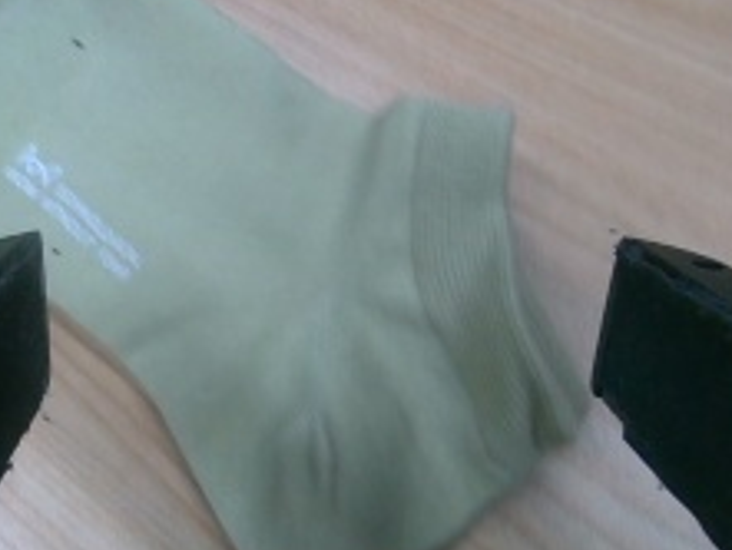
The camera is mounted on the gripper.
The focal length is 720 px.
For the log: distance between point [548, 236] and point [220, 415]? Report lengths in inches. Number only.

3.2

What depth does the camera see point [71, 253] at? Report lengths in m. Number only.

0.156

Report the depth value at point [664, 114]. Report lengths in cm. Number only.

17.9

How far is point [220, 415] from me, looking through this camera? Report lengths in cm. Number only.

14.4

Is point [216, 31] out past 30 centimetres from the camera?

nope

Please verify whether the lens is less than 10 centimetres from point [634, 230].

nope

